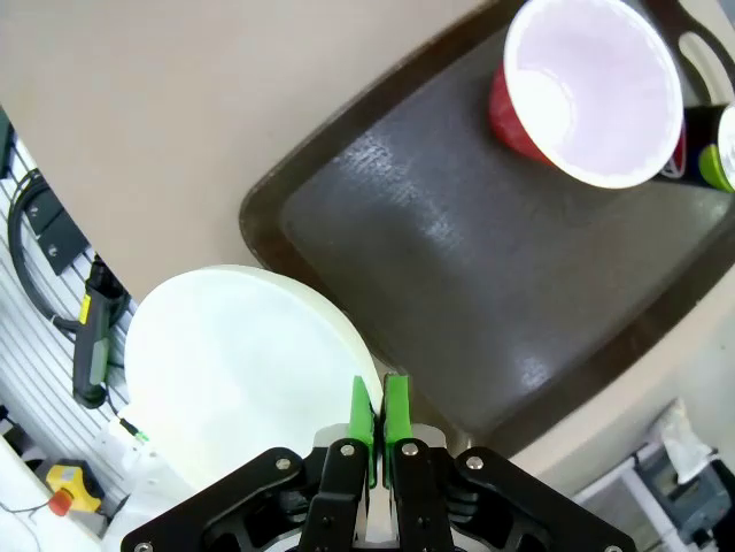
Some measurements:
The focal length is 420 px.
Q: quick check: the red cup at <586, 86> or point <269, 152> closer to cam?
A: The red cup at <586, 86> is the nearer one.
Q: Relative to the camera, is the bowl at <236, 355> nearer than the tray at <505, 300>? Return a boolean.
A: True
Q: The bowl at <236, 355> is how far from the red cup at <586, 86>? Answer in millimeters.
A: That's roughly 256 mm.
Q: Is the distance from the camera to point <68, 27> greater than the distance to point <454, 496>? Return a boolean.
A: True
